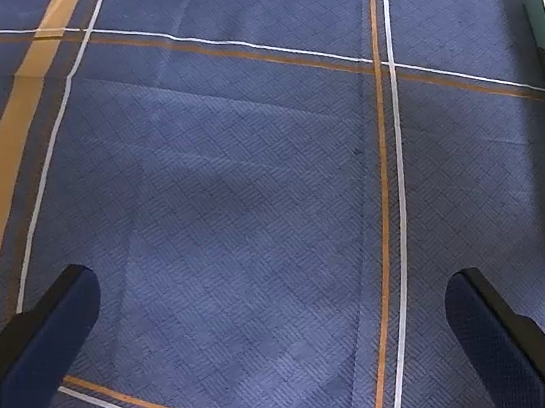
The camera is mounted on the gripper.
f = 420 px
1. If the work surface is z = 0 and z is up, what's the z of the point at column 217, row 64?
approximately 0.0 cm
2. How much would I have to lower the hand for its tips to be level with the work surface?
approximately 7.4 cm
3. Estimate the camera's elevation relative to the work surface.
approximately 20.8 cm
